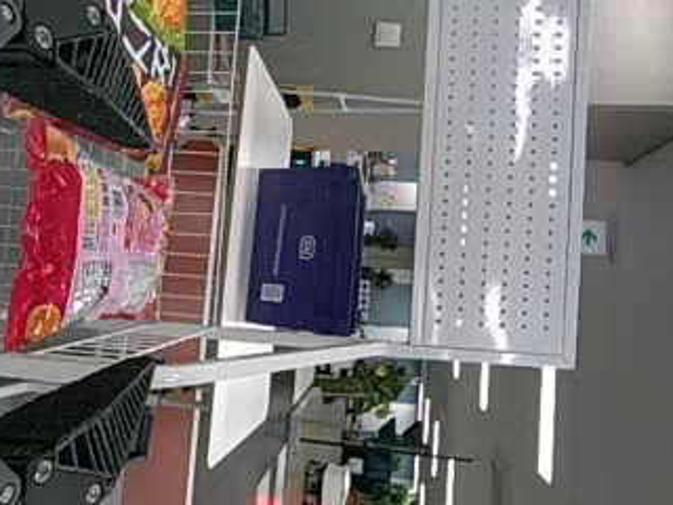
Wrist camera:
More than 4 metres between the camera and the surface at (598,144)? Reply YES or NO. NO
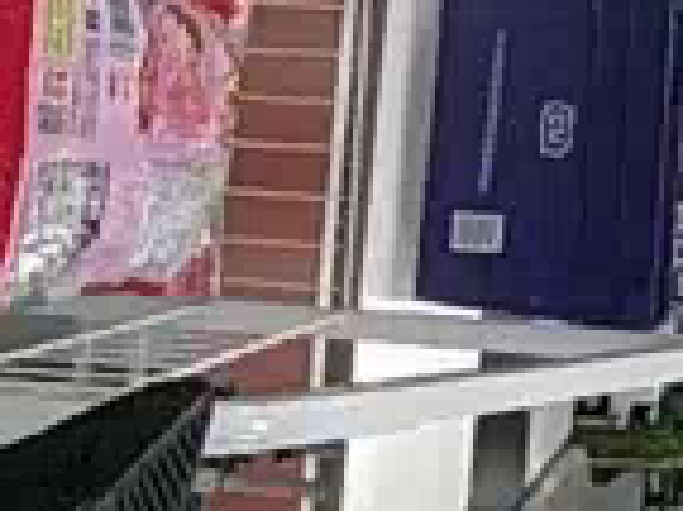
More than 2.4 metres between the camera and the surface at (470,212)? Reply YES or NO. NO
